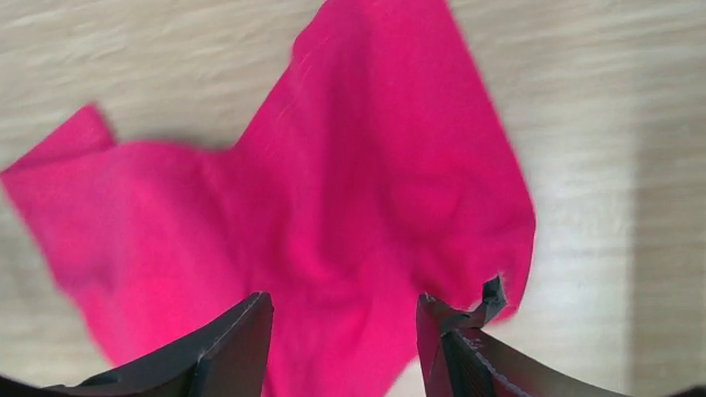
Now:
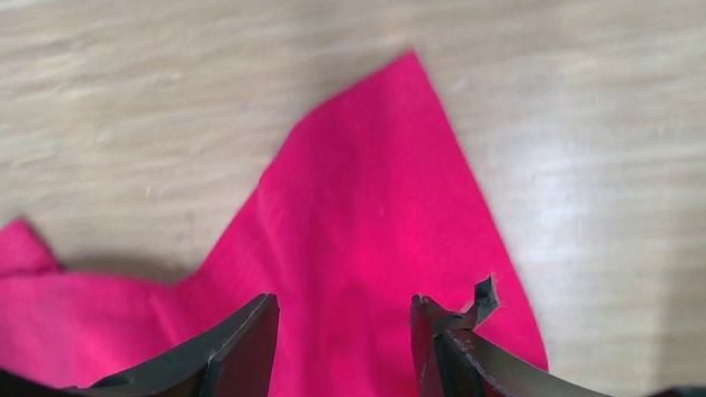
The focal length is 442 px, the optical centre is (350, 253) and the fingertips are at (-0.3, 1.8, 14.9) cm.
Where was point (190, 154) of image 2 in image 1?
[236, 41]
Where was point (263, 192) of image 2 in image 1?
[293, 71]
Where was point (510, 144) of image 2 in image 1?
[502, 17]
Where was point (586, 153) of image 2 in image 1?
[565, 22]
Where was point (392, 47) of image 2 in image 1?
out of view
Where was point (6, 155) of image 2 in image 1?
[86, 50]
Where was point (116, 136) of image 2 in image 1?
[178, 28]
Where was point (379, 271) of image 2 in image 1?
[391, 133]
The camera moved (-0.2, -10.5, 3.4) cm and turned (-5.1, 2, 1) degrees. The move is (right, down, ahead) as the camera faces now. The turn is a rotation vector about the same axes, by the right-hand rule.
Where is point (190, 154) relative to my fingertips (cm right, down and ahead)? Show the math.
Match in image 1: (236, 41)
Lens distortion: small
With the camera's turn undone = (236, 41) rotated by (5.1, -2, -1) degrees = (209, -10)
Disparity in y = -10 - 154 = -164 px
Pixels from centre = -10 - 253 = -263 px
Depth = (focal length * move down - pixels from centre * move ahead) / disparity = (442 * (-10.5) - (-263) * 3.4) / (-164) = (-4641 - (-894.2)) / (-164) = -3746.8 / (-164) = 22.8 cm
Right of the camera = (x - centre x) * depth / focal length = (190 - 350) * 22.8 / 442 = -8.3 cm
Down from the camera = (y - centre y) * depth / focal length = (154 - 253) * 22.8 / 442 = -5.1 cm
From the fingertips = (right, down, depth) - fingertips = (-8.3, -5.1, 22.8) - (-0.3, 1.8, 14.9) = (-8.0, -6.9, 7.9) cm
Between the fingers? no
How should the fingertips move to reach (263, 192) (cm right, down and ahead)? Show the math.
Match in image 1: (293, 71)
Lens distortion: small
With the camera's turn undone = (293, 71) rotated by (5.1, -2, -1) degrees = (271, 23)
Disparity in y = 23 - 192 = -169 px
Pixels from centre = 23 - 253 = -230 px
Depth = (focal length * move down - pixels from centre * move ahead) / disparity = (442 * (-10.5) - (-230) * 3.4) / (-169) = (-4641 - (-782)) / (-169) = -3859 / (-169) = 22.8 cm
Right of the camera = (x - centre x) * depth / focal length = (263 - 350) * 22.8 / 442 = -4.5 cm
Down from the camera = (y - centre y) * depth / focal length = (192 - 253) * 22.8 / 442 = -3.1 cm
From the fingertips = (right, down, depth) - fingertips = (-4.5, -3.1, 22.8) - (-0.3, 1.8, 14.9) = (-4.2, -4.9, 7.9) cm
Between the fingers? no
